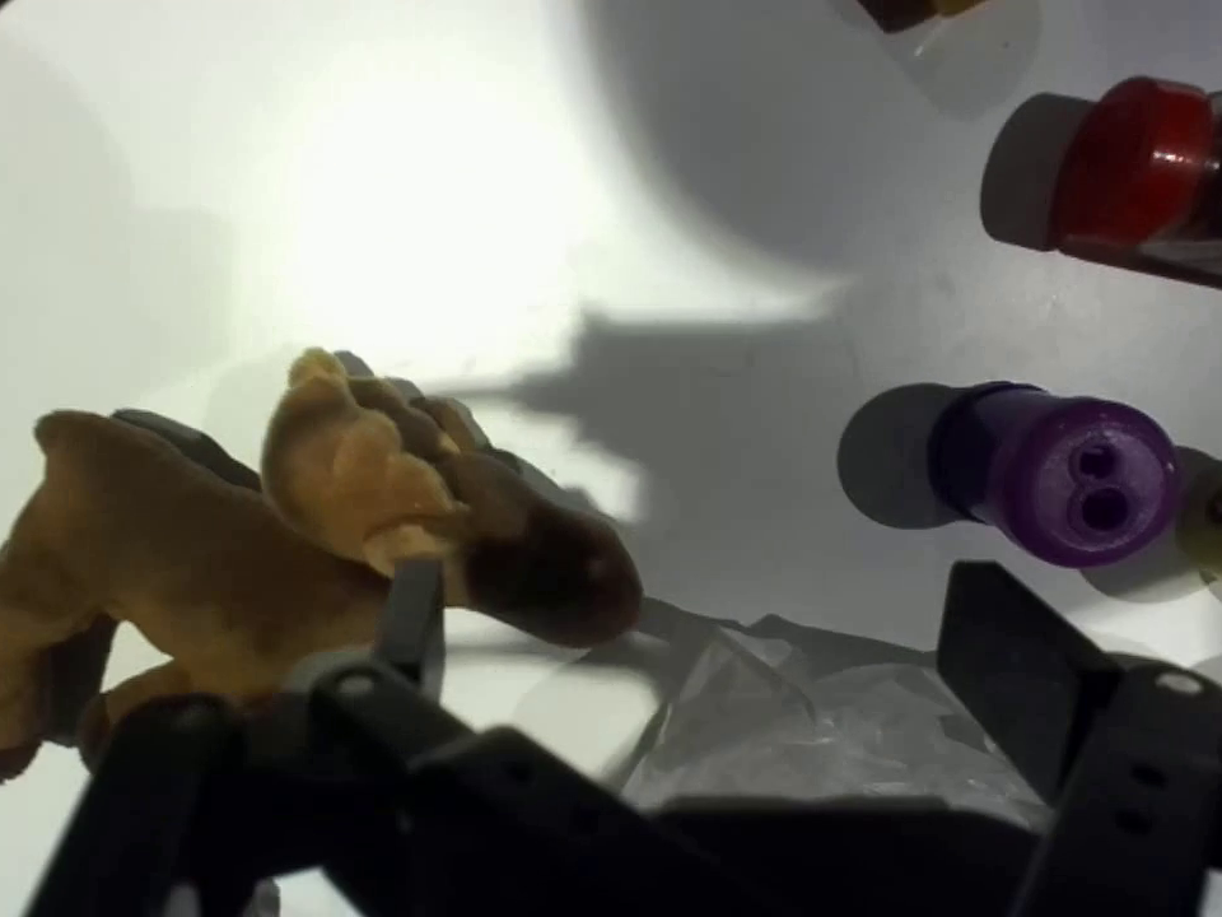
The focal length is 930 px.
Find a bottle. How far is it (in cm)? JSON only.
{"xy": [1193, 189], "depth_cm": 24.5}
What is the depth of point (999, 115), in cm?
27.9
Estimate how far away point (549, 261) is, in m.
0.296
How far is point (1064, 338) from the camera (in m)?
0.293
